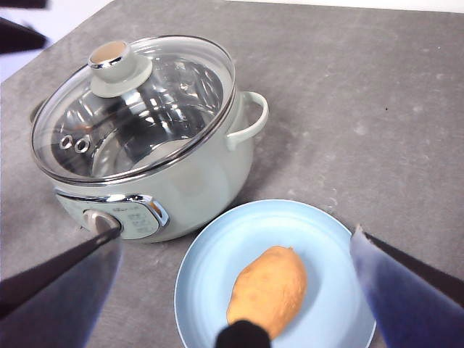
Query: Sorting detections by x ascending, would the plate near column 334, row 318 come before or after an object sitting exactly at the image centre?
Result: After.
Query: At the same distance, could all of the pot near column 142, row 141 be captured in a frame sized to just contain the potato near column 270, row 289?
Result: No.
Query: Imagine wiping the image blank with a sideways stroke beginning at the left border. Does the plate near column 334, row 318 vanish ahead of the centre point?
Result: No.
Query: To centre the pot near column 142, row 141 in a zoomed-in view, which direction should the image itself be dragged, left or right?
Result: Right.
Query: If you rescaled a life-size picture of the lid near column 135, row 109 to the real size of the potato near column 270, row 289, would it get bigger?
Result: No.
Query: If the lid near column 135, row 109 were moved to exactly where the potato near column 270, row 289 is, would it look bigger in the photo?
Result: Yes.
